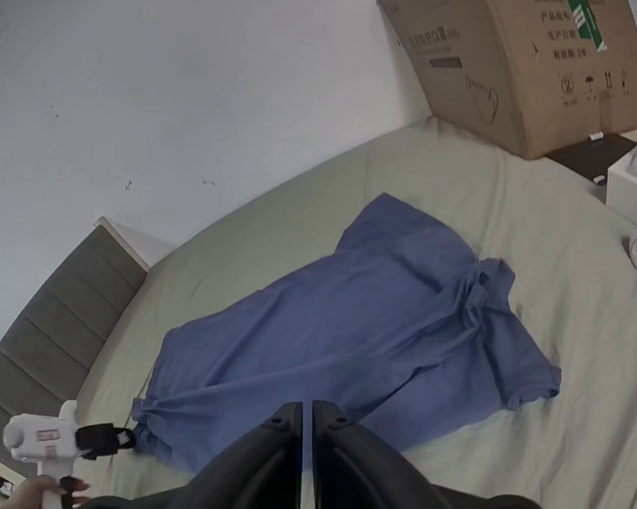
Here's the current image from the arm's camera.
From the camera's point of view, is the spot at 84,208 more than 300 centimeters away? no
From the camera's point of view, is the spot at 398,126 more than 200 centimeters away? no
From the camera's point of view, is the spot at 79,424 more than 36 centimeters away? yes
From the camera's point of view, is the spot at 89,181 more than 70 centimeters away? yes
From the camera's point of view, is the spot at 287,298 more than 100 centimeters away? no
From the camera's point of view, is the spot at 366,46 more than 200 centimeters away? no
